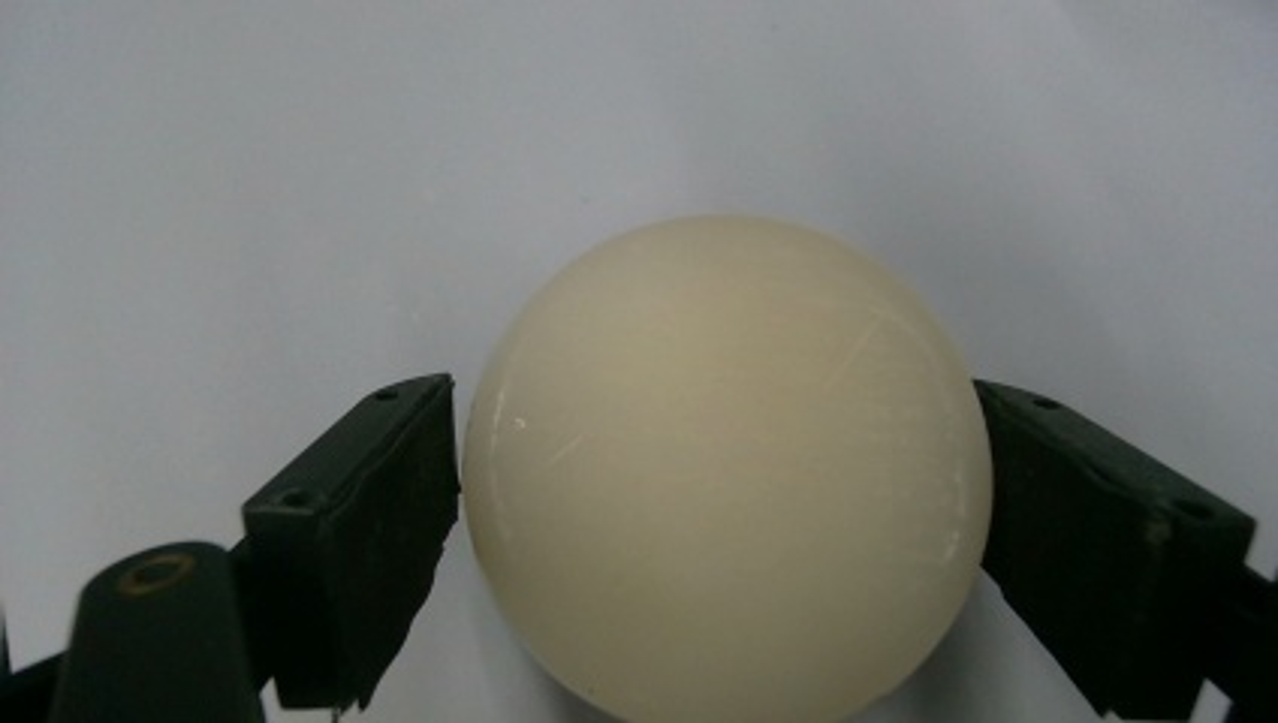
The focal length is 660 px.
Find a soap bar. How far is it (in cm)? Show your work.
Position in the image: (724, 465)
Edge pixels: (465, 469), (990, 469)
Apparent size = 990 - 465 = 525 px
Actual size: about 5.9 cm
Distance from the camera = focal length * actual size / apparent size = 660 * 5.9 / 525 = 7.4 cm
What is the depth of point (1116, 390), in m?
0.110
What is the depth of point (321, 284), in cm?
12.5
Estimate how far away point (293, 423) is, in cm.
12.0
